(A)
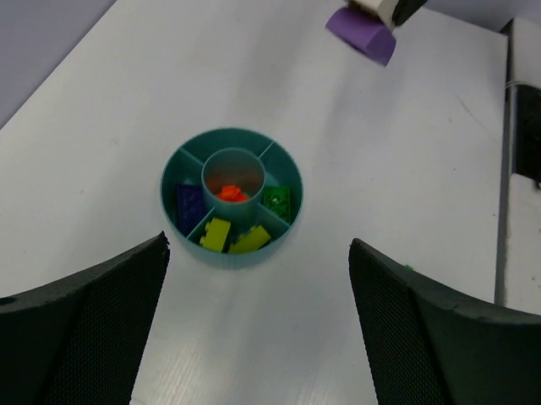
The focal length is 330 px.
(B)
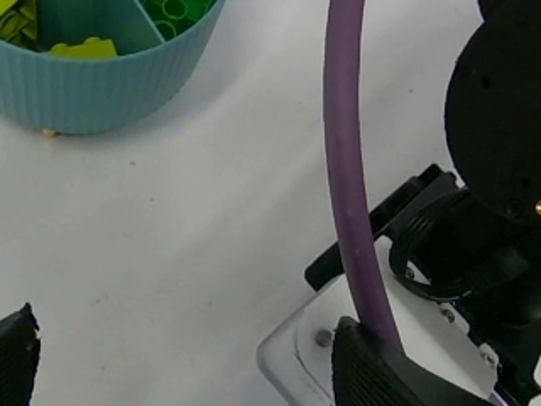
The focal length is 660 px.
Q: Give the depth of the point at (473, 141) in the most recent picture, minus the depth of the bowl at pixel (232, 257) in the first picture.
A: -15.1 centimetres.
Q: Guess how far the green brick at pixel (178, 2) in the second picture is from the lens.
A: 34.3 centimetres.
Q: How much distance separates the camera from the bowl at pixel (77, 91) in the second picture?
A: 28.8 centimetres.
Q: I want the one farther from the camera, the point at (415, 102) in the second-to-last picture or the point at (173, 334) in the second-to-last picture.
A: The point at (415, 102) in the second-to-last picture.
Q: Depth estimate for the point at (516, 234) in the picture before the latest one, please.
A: 46.8 centimetres.
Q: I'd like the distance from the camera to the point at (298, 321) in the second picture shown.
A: 19.6 centimetres.
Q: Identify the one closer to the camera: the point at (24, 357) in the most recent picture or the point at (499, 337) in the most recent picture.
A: The point at (24, 357) in the most recent picture.
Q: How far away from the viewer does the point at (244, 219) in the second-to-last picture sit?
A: 34.9 centimetres.
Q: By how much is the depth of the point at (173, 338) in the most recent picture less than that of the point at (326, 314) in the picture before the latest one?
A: 6.1 centimetres.
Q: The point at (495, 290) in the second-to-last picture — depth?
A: 43.8 centimetres.
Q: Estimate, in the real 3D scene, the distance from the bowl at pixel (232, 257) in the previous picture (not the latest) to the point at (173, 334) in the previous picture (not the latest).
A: 12.6 centimetres.
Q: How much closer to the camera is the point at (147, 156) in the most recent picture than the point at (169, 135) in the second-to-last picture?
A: 10.6 centimetres.
